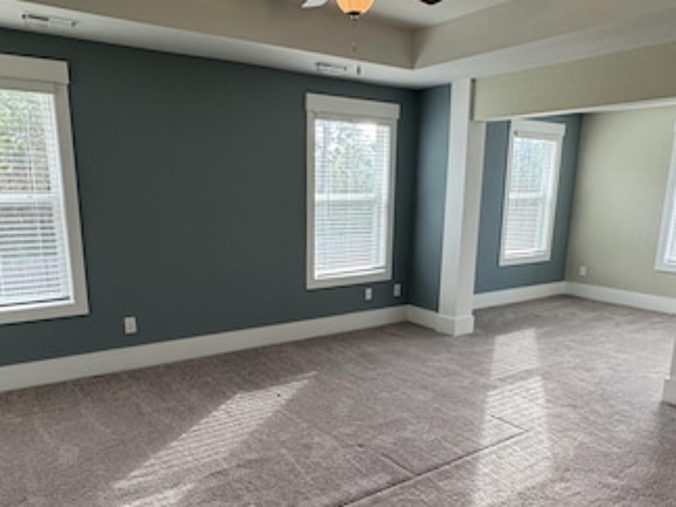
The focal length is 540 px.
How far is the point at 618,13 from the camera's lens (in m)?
3.14

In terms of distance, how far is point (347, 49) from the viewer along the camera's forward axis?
13.6 ft

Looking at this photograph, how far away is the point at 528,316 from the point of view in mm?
6048

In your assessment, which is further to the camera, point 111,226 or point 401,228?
point 401,228

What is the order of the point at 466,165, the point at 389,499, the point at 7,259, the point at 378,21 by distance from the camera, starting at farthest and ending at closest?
the point at 466,165, the point at 378,21, the point at 7,259, the point at 389,499

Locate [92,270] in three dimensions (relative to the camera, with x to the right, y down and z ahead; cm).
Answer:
(-179, 15, 388)

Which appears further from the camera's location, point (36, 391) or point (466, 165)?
point (466, 165)

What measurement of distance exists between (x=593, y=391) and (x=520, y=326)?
5.87 feet

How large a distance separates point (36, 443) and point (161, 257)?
169cm

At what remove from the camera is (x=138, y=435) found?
300cm

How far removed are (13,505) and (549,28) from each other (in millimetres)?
3938

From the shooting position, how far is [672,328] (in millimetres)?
5547

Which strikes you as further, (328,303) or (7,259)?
(328,303)

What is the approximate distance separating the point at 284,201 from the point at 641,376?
3236 millimetres

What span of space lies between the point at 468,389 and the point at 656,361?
189cm

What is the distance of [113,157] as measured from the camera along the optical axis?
12.8 ft

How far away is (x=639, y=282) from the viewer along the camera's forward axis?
651 cm

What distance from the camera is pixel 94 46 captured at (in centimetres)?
378

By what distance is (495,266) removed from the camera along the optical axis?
6.51 metres

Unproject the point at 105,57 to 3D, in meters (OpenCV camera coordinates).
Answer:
(-1.60, -1.31, 3.83)

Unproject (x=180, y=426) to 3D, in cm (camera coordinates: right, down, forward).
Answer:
(-95, 106, 311)

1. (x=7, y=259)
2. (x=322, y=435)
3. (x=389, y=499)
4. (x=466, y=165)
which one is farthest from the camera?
(x=466, y=165)

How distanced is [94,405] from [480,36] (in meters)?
3.64
